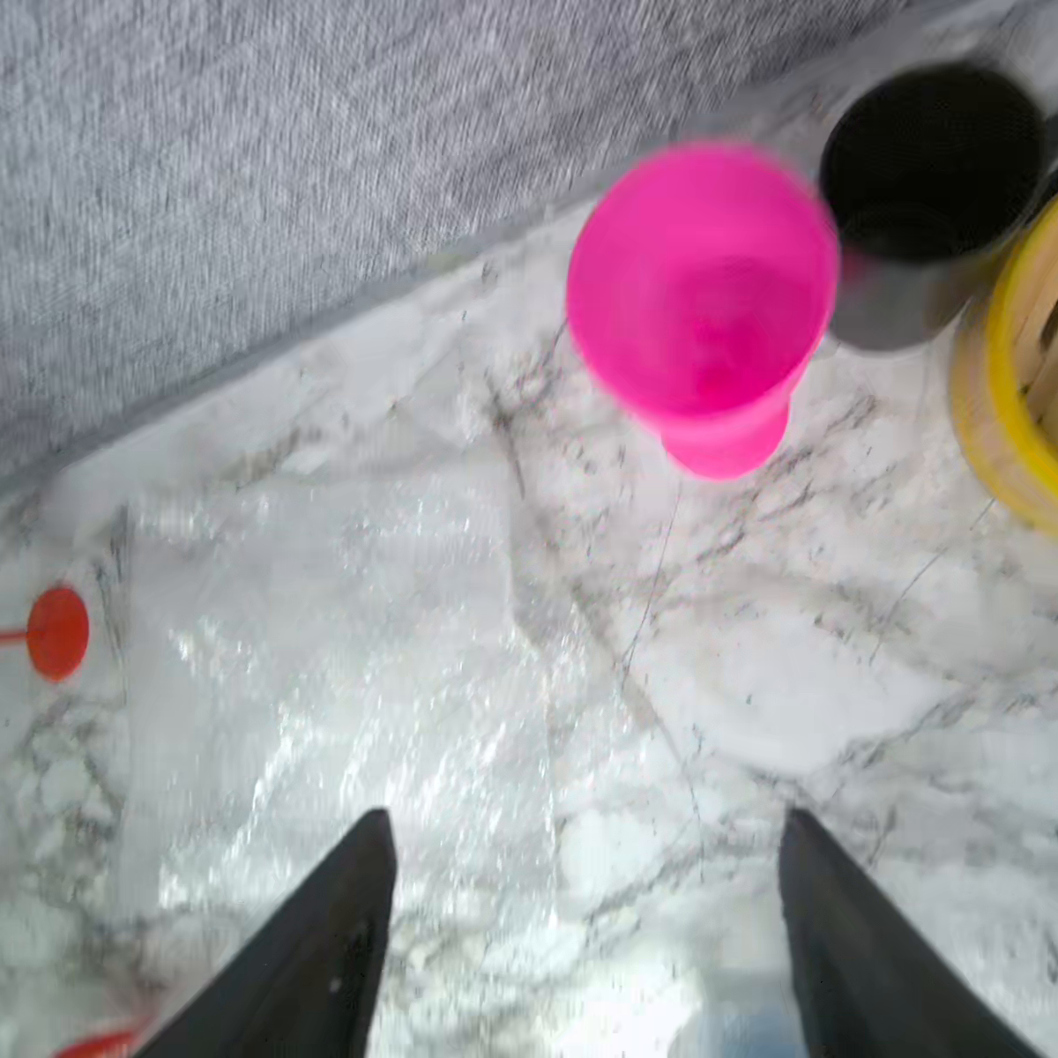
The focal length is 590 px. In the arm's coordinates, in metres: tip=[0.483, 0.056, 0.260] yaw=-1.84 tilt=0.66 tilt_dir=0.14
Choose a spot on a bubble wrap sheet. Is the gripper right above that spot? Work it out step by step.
Bubble wrap sheet: at (338, 674)
Spot straight below the gripper: (723, 674)
Error right in the picture ≈ -0.263 m
Error up in the picture ≈ -0.010 m
Picture right, in the arm's axes = (cos(yaw), sin(yaw)) = (cos(-1.84), sin(-1.84)) = (-0.266, -0.964)
Picture up, in the arm's axes = (-sin(yaw), cos(yaw)) = (0.964, -0.266)
Move = error right × picture right + error up × picture up = -0.263 × (-0.266, -0.964) + (-0.010) × (0.964, -0.266) = (0.060, 0.256) m
Goal = tip + move = (0.483, 0.056) + (0.060, 0.256) = (0.543, 0.312) m
Distance to move = √(0.060² + 0.256²) = 0.263 m
Lined up (within 0.02 m)? 0.263 ≥ 0.02, so no
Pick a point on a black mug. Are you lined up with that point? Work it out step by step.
Black mug: at (949, 160)
Spot straight below the gripper: (723, 674)
Error right in the picture ≈ 0.110 m
Error up in the picture ≈ 0.221 m
Picture right, in the arm's axes = (cos(yaw), sin(yaw)) = (cos(-1.84), sin(-1.84)) = (-0.266, -0.964)
Picture up, in the arm's axes = (-sin(yaw), cos(yaw)) = (0.964, -0.266)
Move = error right × picture right + error up × picture up = 0.110 × (-0.266, -0.964) + 0.221 × (0.964, -0.266) = (0.184, -0.165) m
Goal = tip + move = (0.483, 0.056) + (0.184, -0.165) = (0.667, -0.109) m
Distance to move = √(0.184² + (-0.165)²) = 0.247 m
Lined up (within 0.02 m)? 0.247 ≥ 0.02, so no
